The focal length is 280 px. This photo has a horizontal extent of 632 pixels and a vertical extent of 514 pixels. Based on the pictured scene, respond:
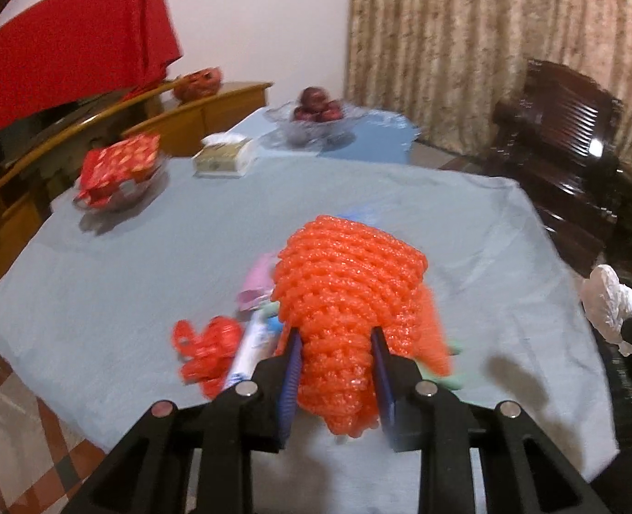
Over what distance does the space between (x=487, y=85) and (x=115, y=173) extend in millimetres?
2260

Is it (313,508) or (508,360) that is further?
(508,360)

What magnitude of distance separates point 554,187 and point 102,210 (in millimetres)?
1623

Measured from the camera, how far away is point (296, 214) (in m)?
0.468

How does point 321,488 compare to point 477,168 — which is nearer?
point 321,488

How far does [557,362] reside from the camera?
0.766ft

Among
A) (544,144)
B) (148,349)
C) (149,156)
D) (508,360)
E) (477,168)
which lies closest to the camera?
(508,360)

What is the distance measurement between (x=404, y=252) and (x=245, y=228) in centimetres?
34.4

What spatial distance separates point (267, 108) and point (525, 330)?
1.170 meters

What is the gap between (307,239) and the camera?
0.146 metres

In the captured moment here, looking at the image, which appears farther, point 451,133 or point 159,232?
point 451,133

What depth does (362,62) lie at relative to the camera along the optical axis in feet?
6.799

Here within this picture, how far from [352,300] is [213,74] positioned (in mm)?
1476

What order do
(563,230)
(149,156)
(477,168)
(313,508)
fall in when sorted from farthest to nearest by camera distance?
1. (477,168)
2. (563,230)
3. (149,156)
4. (313,508)

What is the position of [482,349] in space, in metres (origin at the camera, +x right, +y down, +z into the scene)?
(0.188, 0.103, 0.268)

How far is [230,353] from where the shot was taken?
0.834 feet

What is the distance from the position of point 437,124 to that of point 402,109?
12.84 inches

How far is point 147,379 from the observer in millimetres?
257

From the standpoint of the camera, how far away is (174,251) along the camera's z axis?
416mm

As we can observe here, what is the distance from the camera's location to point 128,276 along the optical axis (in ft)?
1.239

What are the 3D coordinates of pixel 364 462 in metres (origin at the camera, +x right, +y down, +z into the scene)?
(0.039, 0.179, 0.197)

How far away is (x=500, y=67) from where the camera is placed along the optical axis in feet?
4.440

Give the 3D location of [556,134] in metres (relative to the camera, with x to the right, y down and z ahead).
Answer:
(1.471, -0.792, 1.149)
